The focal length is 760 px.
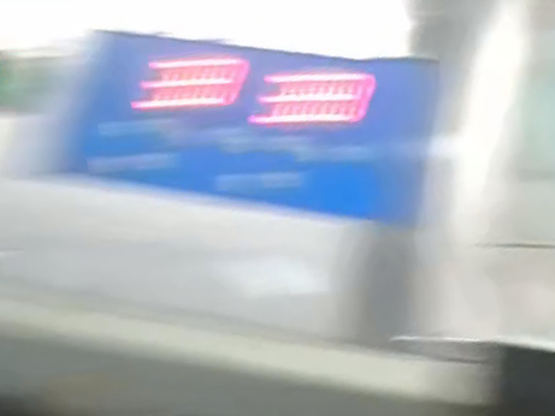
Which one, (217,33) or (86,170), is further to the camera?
(217,33)

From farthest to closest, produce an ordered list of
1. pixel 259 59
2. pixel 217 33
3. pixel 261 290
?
pixel 217 33 > pixel 259 59 > pixel 261 290

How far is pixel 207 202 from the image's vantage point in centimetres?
35.3

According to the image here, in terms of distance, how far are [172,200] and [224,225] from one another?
0.090 ft

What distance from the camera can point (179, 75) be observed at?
37.6 centimetres

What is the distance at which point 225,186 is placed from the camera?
1.165 ft

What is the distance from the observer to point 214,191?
355 millimetres

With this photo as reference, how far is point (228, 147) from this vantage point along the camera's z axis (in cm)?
36.2

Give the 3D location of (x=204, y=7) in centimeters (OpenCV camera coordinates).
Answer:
(-9.7, -26.5, 100.5)

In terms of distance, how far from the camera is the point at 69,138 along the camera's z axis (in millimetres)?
364

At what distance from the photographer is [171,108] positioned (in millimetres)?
370

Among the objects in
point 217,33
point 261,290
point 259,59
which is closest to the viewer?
point 261,290

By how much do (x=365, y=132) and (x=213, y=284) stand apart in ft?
0.327

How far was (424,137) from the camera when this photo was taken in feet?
1.160

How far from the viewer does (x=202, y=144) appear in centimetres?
36.3

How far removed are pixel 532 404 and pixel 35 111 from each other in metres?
0.715

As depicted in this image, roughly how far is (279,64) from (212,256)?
0.102 metres

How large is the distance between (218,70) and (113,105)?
0.177 ft

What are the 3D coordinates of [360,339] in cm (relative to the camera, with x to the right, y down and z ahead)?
(3.6, 5.7, 33.0)

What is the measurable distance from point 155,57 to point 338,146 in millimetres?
103

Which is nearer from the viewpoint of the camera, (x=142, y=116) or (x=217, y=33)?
(x=142, y=116)

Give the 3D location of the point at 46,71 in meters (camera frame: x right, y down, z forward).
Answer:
(-0.114, -0.068, 0.376)
